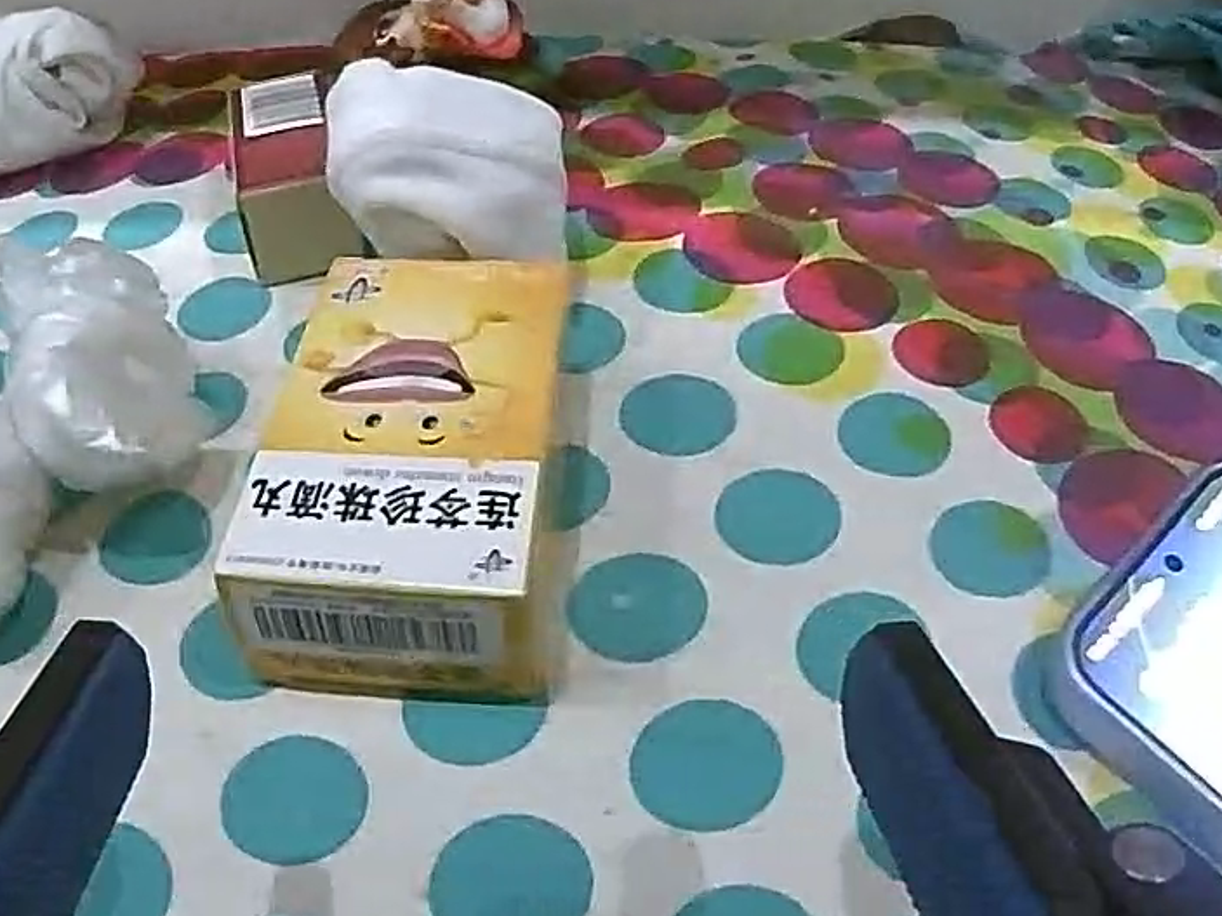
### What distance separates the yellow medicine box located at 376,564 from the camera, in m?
0.16

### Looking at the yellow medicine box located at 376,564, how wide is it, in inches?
2

